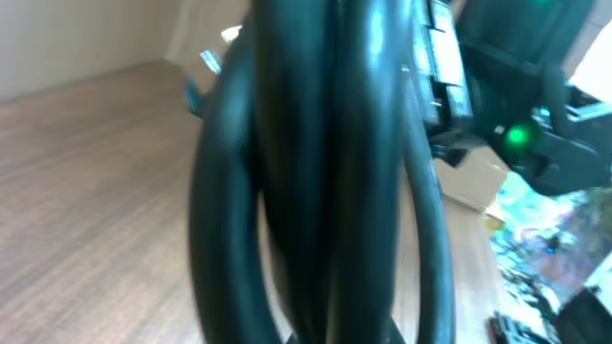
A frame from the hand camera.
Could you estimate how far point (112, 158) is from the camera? About 58.5 centimetres from the camera.
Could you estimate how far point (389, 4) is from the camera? About 6.1 centimetres from the camera.
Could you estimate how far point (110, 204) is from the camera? About 50.8 centimetres from the camera.
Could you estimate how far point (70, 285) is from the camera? About 39.9 centimetres from the camera.
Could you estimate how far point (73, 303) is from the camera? About 38.5 centimetres from the camera.
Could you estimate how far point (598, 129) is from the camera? About 25.1 centimetres from the camera.
